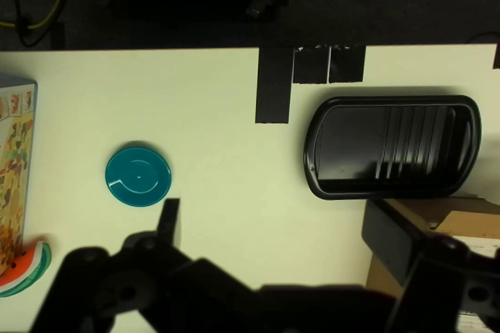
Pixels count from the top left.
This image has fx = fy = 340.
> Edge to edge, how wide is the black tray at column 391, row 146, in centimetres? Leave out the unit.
15
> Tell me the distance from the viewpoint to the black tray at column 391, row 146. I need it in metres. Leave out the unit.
0.51
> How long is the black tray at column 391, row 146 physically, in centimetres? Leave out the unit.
25
